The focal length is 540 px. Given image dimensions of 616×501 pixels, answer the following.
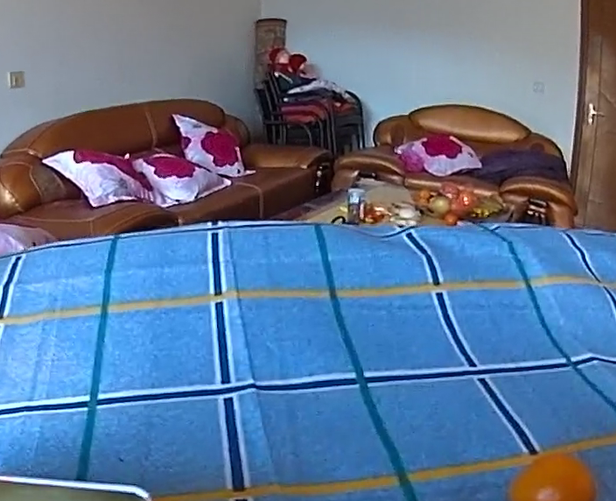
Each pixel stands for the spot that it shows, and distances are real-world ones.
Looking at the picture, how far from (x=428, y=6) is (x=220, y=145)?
7.018 feet

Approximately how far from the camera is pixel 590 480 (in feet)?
0.663

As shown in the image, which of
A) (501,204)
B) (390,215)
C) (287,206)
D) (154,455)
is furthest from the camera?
(287,206)

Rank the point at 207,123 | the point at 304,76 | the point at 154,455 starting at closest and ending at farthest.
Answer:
the point at 154,455 < the point at 207,123 < the point at 304,76

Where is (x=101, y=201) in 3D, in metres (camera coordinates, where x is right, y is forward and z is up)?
(-0.827, 2.076, 0.231)

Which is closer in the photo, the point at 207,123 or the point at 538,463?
the point at 538,463

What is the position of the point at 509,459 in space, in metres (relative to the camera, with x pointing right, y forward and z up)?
(0.106, 0.247, -0.102)

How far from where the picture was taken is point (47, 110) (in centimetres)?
258.4

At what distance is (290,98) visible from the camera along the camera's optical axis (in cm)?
397.7

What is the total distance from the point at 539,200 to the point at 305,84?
1.902 m

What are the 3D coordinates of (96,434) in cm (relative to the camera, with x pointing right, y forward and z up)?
(-11.2, 25.3, -9.3)

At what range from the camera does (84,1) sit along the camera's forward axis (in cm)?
268.7

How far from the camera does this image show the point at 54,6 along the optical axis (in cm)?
250.4

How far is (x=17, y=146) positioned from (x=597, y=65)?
392.6 centimetres

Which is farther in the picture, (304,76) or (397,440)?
(304,76)

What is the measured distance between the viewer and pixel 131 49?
10.162 feet

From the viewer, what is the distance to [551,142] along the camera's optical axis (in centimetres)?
356.0

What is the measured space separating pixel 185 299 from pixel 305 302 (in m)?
0.081

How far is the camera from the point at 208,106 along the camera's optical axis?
3.523 meters

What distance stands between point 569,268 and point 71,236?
5.805 ft

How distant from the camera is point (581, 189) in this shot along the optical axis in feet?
12.666

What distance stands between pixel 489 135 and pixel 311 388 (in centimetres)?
366.7

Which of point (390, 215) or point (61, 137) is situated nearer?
point (390, 215)
